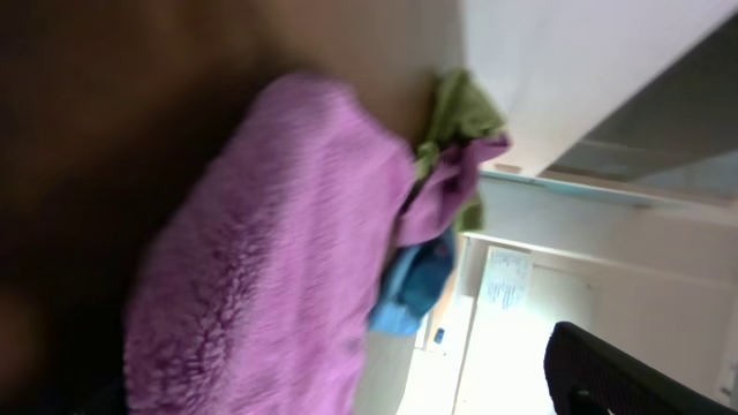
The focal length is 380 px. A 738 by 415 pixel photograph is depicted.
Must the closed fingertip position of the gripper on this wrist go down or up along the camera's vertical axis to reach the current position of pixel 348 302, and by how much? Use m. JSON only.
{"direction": "down", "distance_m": 0.034}

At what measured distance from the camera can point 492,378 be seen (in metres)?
3.458

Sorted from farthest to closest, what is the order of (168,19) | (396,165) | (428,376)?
(428,376)
(396,165)
(168,19)

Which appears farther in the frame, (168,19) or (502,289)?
(502,289)

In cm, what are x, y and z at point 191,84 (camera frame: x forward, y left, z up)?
(10.5, 5.1, 3.5)

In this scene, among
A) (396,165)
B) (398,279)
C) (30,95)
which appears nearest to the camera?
(30,95)

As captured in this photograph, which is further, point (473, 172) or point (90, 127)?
point (473, 172)

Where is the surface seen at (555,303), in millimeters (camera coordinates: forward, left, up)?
(3363, -1653, -867)

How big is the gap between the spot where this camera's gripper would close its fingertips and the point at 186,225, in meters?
0.057

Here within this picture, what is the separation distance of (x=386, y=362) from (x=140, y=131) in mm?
530

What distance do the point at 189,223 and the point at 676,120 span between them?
1.408 metres

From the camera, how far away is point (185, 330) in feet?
0.287

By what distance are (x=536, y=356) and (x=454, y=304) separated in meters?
0.851

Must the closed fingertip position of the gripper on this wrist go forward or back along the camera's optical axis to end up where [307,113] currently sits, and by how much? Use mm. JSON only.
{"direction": "forward", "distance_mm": 33}

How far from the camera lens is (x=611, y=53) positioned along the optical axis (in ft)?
2.171

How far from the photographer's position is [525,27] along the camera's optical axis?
24.72 inches

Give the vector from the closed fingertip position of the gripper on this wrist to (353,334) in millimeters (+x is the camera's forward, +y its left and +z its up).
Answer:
(204, 14, -68)

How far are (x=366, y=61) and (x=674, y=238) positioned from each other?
11.563 ft

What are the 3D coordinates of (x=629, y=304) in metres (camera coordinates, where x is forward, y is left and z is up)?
(3.035, -2.102, -0.796)

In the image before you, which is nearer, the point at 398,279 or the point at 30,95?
the point at 30,95

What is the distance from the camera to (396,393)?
2.457ft

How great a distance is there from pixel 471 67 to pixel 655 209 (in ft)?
9.477

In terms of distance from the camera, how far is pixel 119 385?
0.224ft

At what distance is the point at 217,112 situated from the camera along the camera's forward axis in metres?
0.117

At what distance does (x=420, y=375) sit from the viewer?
357.9 cm

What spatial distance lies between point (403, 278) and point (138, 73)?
0.387m

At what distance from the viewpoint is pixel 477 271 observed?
352.8 centimetres
